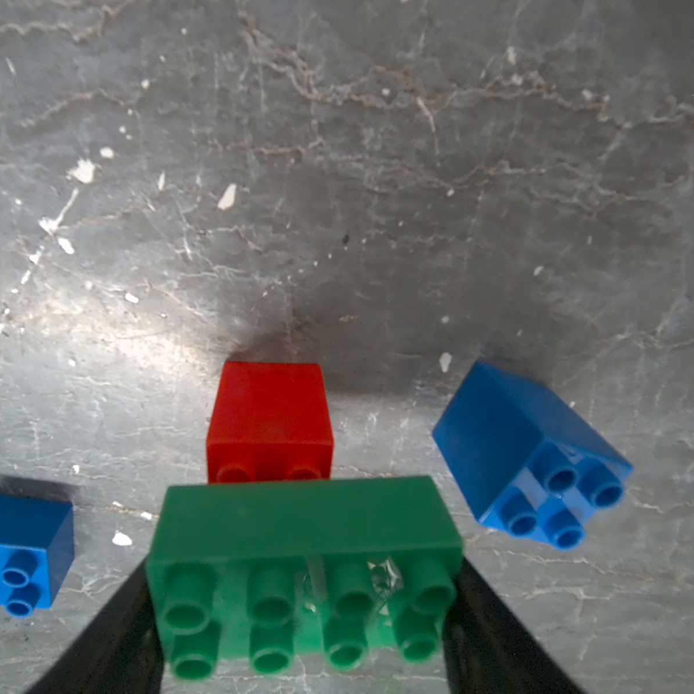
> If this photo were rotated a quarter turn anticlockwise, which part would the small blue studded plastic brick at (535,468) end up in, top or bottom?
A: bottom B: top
B
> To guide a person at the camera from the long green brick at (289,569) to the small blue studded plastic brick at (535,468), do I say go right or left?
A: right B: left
A
